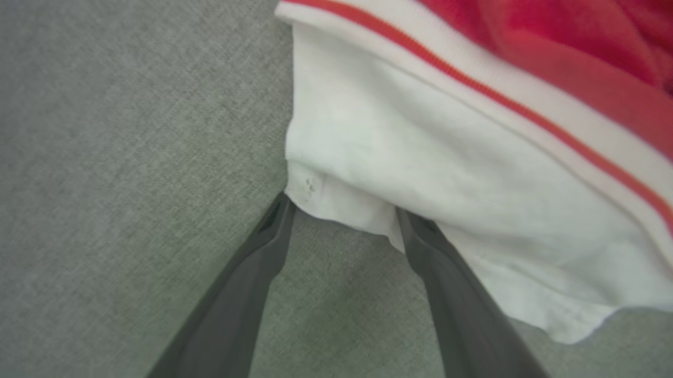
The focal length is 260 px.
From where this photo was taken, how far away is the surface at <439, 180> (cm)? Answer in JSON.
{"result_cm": 7}
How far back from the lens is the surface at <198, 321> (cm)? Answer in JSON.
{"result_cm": 6}
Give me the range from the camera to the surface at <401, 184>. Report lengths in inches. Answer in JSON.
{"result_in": 3}
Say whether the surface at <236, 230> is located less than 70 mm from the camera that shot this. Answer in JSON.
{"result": false}
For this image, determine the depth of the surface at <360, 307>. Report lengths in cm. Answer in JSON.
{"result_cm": 10}
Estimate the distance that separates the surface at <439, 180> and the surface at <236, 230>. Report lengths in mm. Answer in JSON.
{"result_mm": 71}
